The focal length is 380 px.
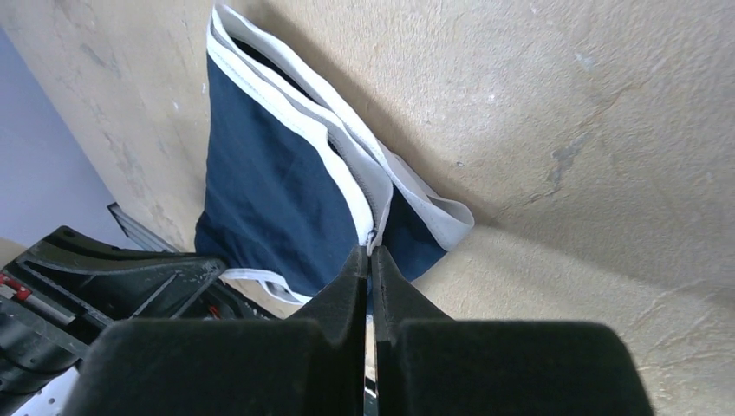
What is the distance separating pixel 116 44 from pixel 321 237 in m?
0.223

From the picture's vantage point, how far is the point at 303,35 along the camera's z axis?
0.502 ft

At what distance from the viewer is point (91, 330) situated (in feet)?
0.855

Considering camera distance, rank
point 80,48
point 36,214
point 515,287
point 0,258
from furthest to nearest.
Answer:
1. point 36,214
2. point 80,48
3. point 0,258
4. point 515,287

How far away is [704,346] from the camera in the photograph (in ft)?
0.384

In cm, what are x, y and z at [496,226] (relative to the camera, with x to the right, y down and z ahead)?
(4.7, 0.5, 14.4)

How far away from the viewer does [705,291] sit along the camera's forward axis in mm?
108

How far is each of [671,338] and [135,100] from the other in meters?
0.377

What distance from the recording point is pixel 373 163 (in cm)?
15.2

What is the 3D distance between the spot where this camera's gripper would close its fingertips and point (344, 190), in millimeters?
30

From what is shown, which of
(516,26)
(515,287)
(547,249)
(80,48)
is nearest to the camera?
(516,26)

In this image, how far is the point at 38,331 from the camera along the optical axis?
241mm

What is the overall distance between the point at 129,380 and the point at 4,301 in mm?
290

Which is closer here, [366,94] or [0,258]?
[366,94]

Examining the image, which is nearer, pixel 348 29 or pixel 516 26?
pixel 516 26

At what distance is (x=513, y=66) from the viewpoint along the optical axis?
0.354 feet

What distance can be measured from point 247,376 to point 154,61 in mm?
283

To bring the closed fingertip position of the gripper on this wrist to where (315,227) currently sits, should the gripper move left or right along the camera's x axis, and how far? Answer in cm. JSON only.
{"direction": "left", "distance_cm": 3.0}

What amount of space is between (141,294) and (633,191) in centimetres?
30.2

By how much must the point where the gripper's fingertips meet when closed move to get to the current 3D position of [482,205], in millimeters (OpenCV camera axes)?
(42, -18, -7)

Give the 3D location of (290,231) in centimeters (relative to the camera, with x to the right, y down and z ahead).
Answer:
(-5.1, 1.1, 23.0)

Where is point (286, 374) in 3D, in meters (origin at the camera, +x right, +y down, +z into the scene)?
(-0.007, 0.014, 0.032)

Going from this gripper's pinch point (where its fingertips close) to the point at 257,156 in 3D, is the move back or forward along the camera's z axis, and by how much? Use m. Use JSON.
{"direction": "forward", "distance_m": 0.053}

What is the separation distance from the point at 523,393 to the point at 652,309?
121 millimetres

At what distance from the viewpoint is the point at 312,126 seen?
159mm

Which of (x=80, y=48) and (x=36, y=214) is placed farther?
(x=36, y=214)

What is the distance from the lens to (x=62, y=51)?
14.39 inches
